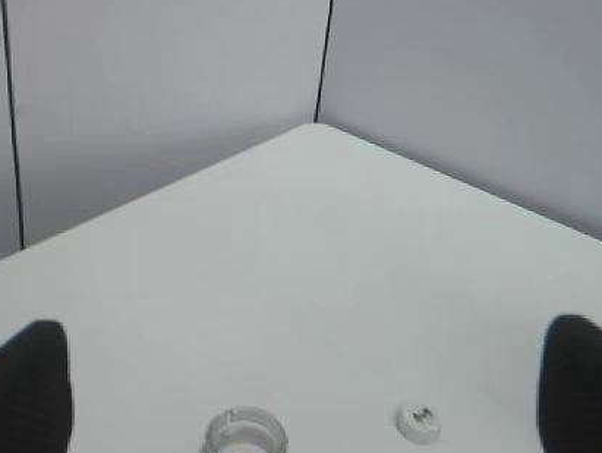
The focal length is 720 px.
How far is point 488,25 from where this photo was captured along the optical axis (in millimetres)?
742

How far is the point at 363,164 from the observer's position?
837mm

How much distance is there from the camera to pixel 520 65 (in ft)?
2.426

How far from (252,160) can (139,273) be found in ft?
0.775

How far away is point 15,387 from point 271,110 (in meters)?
0.794

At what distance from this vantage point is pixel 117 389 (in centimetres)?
52.1

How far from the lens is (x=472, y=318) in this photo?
0.627 metres

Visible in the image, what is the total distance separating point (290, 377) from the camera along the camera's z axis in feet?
1.796

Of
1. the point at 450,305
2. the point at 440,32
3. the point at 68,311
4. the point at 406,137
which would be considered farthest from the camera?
the point at 406,137

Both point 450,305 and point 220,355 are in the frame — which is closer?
point 220,355

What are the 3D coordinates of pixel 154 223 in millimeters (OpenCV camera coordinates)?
(-141, -3, 693)

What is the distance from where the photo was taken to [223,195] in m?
0.749

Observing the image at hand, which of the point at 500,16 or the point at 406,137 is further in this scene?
the point at 406,137

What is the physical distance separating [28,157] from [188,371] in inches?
10.89

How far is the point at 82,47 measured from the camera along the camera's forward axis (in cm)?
65.5

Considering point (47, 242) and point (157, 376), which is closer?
point (157, 376)

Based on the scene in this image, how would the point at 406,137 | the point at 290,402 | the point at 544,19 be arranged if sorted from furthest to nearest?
1. the point at 406,137
2. the point at 544,19
3. the point at 290,402

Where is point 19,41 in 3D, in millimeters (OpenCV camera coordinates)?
(-243, -159, 609)

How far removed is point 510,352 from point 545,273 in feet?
0.425

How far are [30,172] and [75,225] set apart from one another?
8.8cm

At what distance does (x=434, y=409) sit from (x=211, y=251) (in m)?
0.244

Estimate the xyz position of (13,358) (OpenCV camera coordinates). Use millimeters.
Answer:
(-40, 18, 104)

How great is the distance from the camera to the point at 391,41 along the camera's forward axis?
0.820 metres
